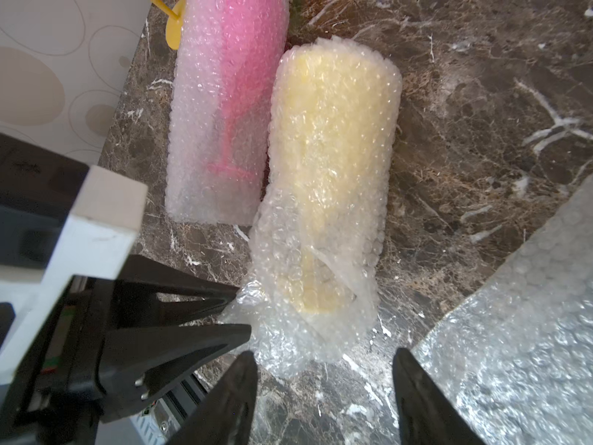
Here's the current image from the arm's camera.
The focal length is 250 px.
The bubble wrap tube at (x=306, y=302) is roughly 3.6 in across.
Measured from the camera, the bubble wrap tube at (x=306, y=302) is 6.8 in away.
